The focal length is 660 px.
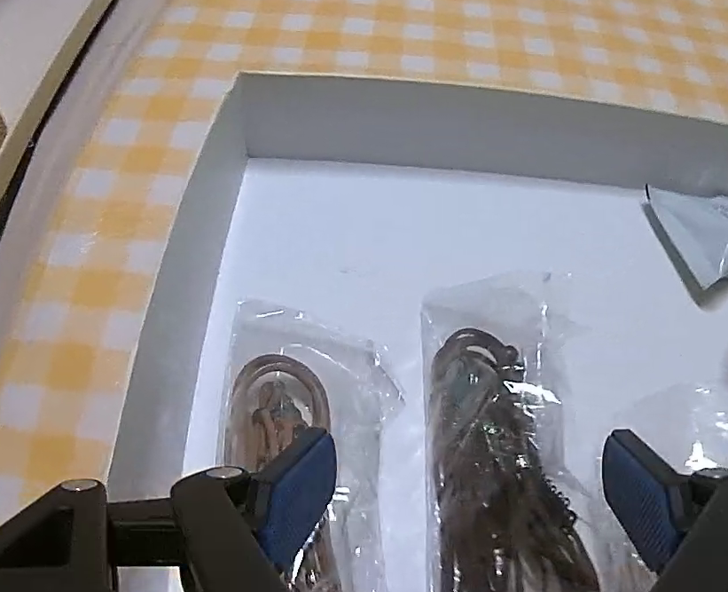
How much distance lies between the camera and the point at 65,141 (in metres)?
0.333

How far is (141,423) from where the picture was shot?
0.644ft

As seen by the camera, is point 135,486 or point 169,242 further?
point 169,242

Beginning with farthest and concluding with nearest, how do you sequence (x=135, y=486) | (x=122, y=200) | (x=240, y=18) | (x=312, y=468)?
1. (x=240, y=18)
2. (x=122, y=200)
3. (x=135, y=486)
4. (x=312, y=468)

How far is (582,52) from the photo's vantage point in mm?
398

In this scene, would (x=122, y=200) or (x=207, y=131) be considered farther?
(x=122, y=200)

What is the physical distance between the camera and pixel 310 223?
29.6 cm

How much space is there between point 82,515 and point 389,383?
167 mm

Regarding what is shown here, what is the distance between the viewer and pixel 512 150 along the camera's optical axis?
308 mm

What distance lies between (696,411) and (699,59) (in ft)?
0.985

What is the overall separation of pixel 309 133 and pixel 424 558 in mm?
196

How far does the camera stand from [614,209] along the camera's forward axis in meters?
0.307

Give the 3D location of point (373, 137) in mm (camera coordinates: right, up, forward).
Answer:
(4, 75, 306)

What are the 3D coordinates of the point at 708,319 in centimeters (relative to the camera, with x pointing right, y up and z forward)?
(15.5, -1.1, 26.9)

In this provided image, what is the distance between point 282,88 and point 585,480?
210 mm

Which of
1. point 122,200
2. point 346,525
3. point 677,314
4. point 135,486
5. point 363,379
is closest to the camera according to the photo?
point 135,486

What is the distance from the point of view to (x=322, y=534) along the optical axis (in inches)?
8.21

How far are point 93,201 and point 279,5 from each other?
194mm

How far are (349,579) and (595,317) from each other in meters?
0.150

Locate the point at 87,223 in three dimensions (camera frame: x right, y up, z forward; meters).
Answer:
(-0.132, 0.033, 0.293)

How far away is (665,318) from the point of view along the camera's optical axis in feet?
0.886

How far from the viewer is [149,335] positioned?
0.207 meters

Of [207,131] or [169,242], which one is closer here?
[169,242]
